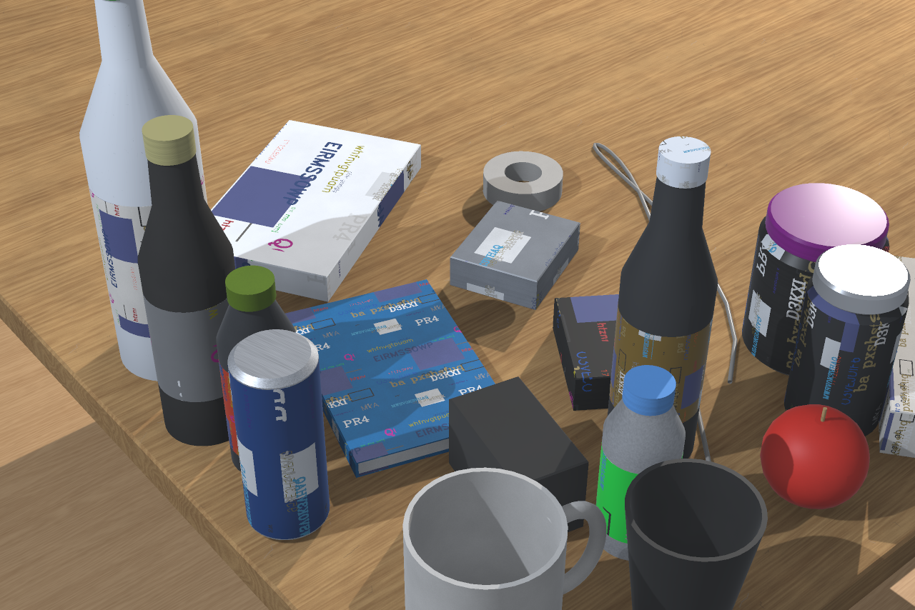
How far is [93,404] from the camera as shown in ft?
3.262

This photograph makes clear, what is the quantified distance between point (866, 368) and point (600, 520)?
230 millimetres

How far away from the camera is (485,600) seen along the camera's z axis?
722 millimetres

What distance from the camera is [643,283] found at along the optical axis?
2.782 ft

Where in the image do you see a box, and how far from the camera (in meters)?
[314, 203], 1.136 meters

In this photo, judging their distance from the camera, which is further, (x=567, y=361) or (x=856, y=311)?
(x=567, y=361)

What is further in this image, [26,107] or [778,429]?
[26,107]

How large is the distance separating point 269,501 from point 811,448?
0.336m

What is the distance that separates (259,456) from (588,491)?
8.73 inches

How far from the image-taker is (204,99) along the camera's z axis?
1.319 metres

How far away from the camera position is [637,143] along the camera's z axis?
1259mm

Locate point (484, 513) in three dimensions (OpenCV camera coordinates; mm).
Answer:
(15, 121, 806)

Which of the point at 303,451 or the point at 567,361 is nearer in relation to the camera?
the point at 303,451

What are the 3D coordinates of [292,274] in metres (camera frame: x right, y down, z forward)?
(-0.126, -0.023, 1.068)

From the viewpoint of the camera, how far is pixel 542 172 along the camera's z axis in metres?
1.185

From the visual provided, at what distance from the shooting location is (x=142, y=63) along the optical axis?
0.874 meters

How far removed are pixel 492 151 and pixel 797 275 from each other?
0.378 m

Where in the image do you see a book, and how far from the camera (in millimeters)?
(389,373), 987 millimeters

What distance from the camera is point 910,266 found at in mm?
1048
